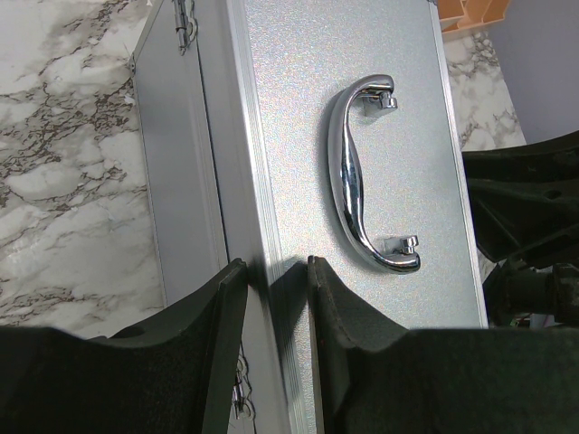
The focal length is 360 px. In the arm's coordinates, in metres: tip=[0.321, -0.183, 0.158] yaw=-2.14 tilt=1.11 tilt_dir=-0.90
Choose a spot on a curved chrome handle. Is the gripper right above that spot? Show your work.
Curved chrome handle: pixel (401, 258)
Spot straight below the gripper: (275, 265)
Offset right in the picture ≈ 0.062 m
Offset up in the picture ≈ 0.004 m
Picture right, in the arm's axes = (cos(yaw), sin(yaw)) = (cos(-2.14), sin(-2.14)) = (-0.539, -0.842)
Picture up, in the arm's axes = (-sin(yaw), cos(yaw)) = (0.842, -0.539)
Move = offset right · picture right + offset up · picture up = 0.062 · (-0.539, -0.842) + 0.004 · (0.842, -0.539) = (-0.030, -0.054) m
Goal = tip + move = (0.321, -0.183) + (-0.030, -0.054) = (0.291, -0.237) m
Length of the move = √((-0.030)² + (-0.054)²) = 0.062 m
Lined up (within 0.02 m)? 0.062 ≥ 0.02, so no
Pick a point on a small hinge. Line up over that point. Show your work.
Small hinge: pixel (244, 409)
Spot straight below the gripper: (275, 265)
Offset right in the picture ≈ -0.002 m
Offset up in the picture ≈ -0.064 m
Picture right, in the arm's axes = (cos(yaw), sin(yaw)) = (cos(-2.14), sin(-2.14)) = (-0.539, -0.842)
Picture up, in the arm's axes = (-sin(yaw), cos(yaw)) = (0.842, -0.539)
Move = offset right · picture right + offset up · picture up = -0.002 · (-0.539, -0.842) + (-0.064) · (0.842, -0.539) = (-0.053, 0.036) m
Goal = tip + move = (0.321, -0.183) + (-0.053, 0.036) = (0.268, -0.147) m
Length of the move = √((-0.053)² + 0.036²) = 0.064 m
Lined up before the move (within 0.02 m)? 0.064 ≥ 0.02, so no
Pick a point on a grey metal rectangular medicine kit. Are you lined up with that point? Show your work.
Grey metal rectangular medicine kit: pixel (264, 95)
Spot straight below the gripper: (275, 265)
Offset right in the picture ≈ -0.011 m
Offset up in the picture ≈ 0.070 m
Picture right, in the arm's axes = (cos(yaw), sin(yaw)) = (cos(-2.14), sin(-2.14)) = (-0.539, -0.842)
Picture up, in the arm's axes = (-sin(yaw), cos(yaw)) = (0.842, -0.539)
Move = offset right · picture right + offset up · picture up = -0.011 · (-0.539, -0.842) + 0.070 · (0.842, -0.539) = (0.065, -0.028) m
Goal = tip + move = (0.321, -0.183) + (0.065, -0.028) = (0.386, -0.211) m
Length of the move = √(0.065² + (-0.028)²) = 0.071 m
Lined up (within 0.02 m)? 0.071 ≥ 0.02, so no
